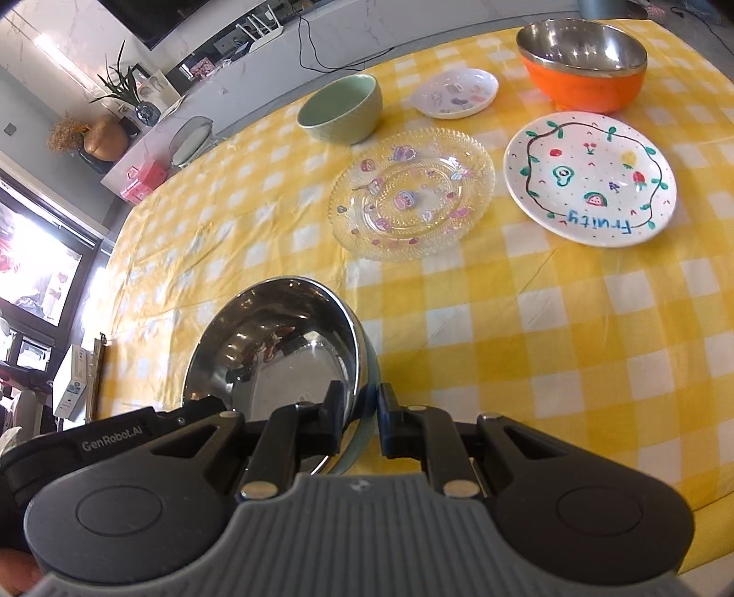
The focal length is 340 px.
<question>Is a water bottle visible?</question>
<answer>Nope.</answer>
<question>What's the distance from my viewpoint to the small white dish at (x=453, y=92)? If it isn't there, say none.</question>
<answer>About 31.9 centimetres.</answer>
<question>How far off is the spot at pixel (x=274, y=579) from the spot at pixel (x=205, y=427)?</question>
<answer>About 5.3 centimetres.</answer>
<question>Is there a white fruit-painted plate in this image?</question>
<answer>Yep.</answer>
